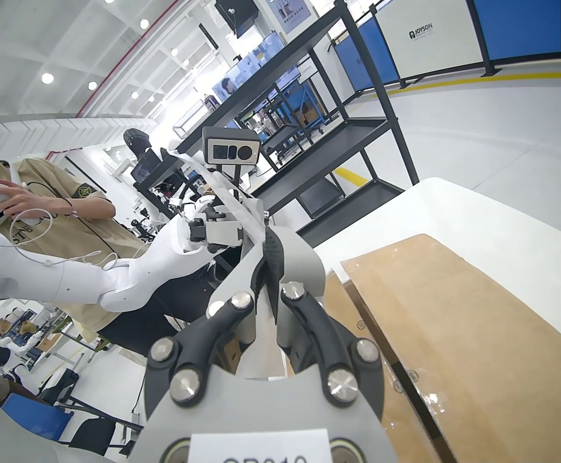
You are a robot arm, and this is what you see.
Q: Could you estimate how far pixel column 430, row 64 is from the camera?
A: Depth: 230.6cm.
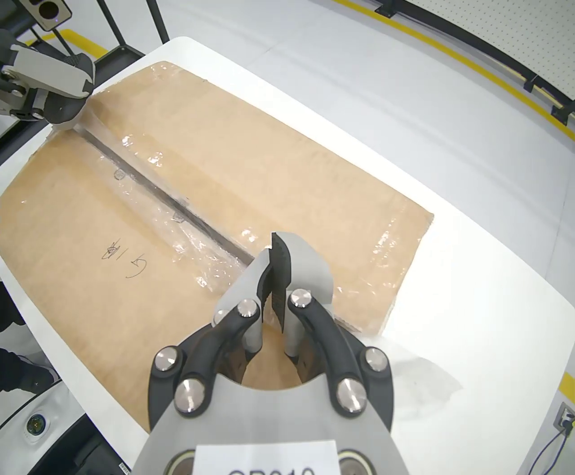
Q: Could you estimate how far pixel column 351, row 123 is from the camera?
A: Depth: 117.8cm.
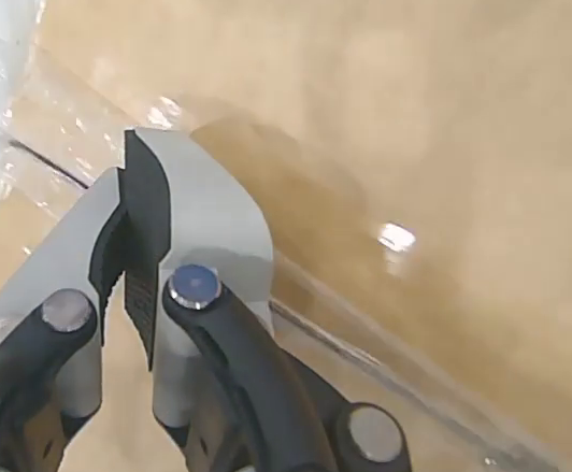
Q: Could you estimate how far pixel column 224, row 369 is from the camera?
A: Depth: 8.0cm.
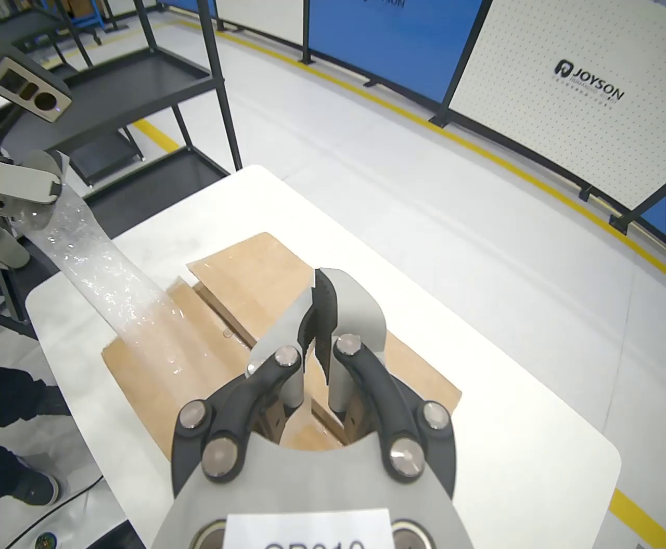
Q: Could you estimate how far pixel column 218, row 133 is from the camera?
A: Depth: 159.9cm.
